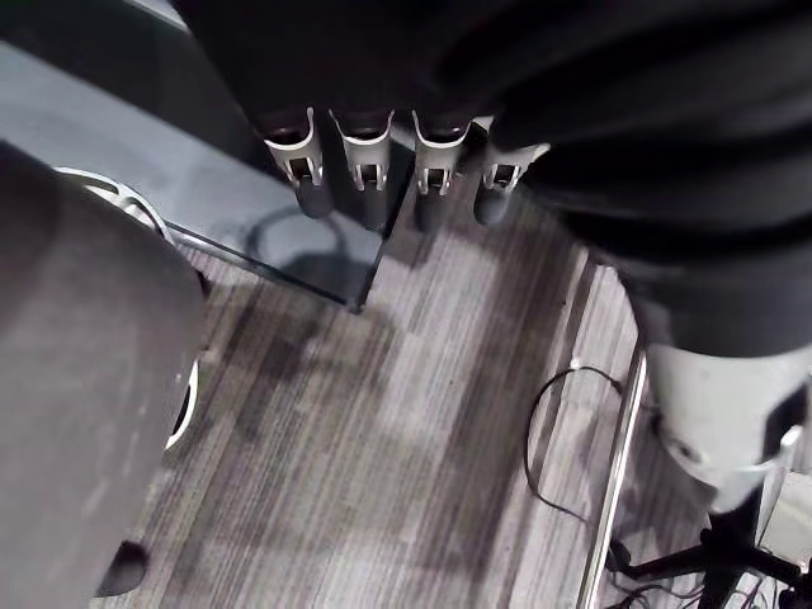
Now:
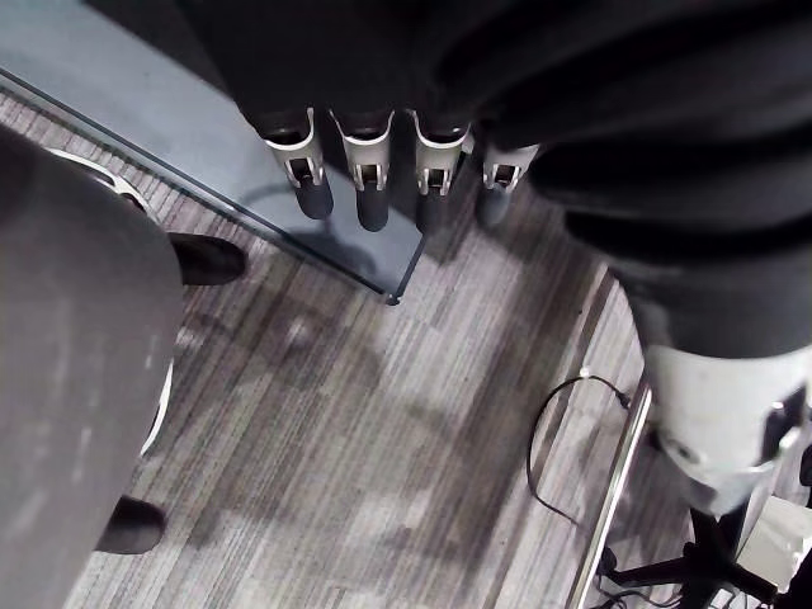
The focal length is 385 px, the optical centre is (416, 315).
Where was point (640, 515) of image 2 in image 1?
[651, 505]
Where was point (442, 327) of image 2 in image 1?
[420, 332]
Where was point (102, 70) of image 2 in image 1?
[31, 107]
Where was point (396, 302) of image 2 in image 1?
[359, 311]
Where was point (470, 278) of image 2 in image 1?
[444, 279]
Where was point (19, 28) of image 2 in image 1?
out of view
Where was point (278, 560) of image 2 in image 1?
[269, 587]
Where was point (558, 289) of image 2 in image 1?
[539, 282]
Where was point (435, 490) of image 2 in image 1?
[430, 500]
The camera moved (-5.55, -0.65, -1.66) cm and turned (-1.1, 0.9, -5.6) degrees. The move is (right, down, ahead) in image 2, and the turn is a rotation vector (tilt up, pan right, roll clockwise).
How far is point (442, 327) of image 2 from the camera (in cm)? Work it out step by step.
Match in image 1: (420, 332)
Lens distortion: small
Corrected for the turn = (420, 332) rotated by (1.1, -0.9, 5.6) degrees = (413, 325)
Disparity in x = 413 - 442 = -29 px
Pixels from centre = 413 - 416 = -3 px
Depth = (focal length * move right - pixels from centre * move ahead) / disparity = (385 * (-5.55) - (-3) * (-1.66)) / (-29) = (-2136.75 - 4.98) / (-29) = -2141.73 / (-29) = 73.9 cm
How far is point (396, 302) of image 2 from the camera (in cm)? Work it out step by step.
Match in image 1: (359, 311)
Lens distortion: small
Corrected for the turn = (359, 311) rotated by (1.1, -0.9, 5.6) degrees = (354, 298)
Disparity in x = 354 - 396 = -42 px
Pixels from centre = 354 - 416 = -62 px
Depth = (focal length * move right - pixels from centre * move ahead) / disparity = (385 * (-5.55) - (-62) * (-1.66)) / (-42) = (-2136.75 - 102.92) / (-42) = -2239.67 / (-42) = 53.3 cm
